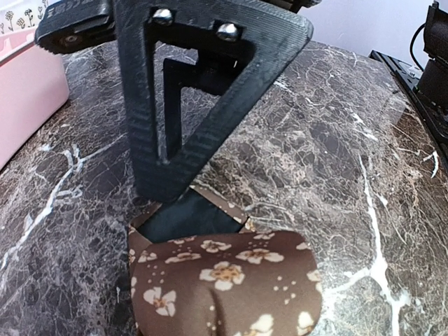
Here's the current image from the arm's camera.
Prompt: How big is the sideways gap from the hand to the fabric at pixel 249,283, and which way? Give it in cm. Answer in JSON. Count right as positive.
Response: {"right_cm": 0.5}

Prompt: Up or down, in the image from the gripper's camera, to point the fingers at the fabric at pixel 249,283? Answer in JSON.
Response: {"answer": "up"}

